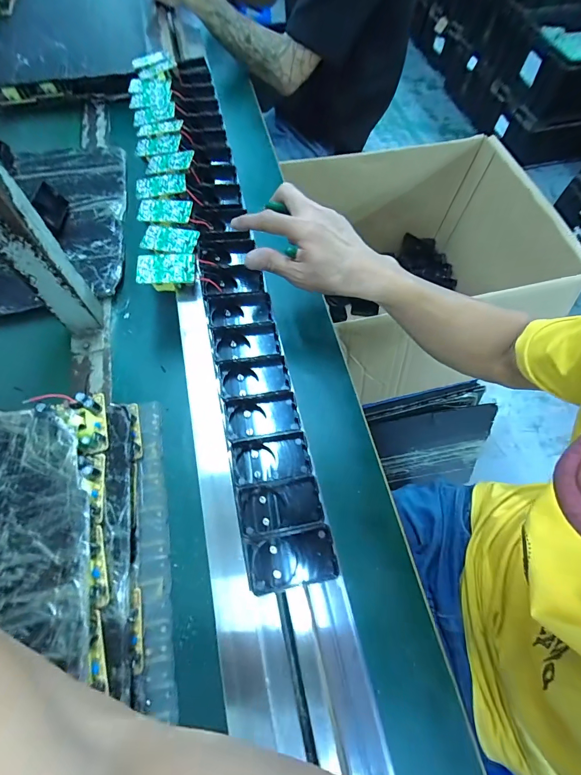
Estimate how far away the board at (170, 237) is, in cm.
40.9
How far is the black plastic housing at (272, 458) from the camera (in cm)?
32.4
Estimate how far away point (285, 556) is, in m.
0.287
